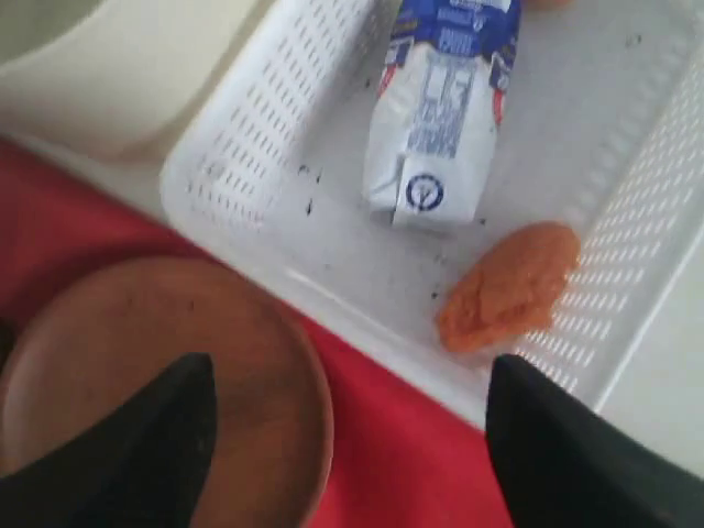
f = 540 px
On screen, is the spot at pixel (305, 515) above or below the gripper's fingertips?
below

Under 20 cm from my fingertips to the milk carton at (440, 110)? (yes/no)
yes

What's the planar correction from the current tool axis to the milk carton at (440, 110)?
3.3 cm to the right, 4.9 cm up

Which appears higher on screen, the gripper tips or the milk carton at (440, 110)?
the milk carton at (440, 110)

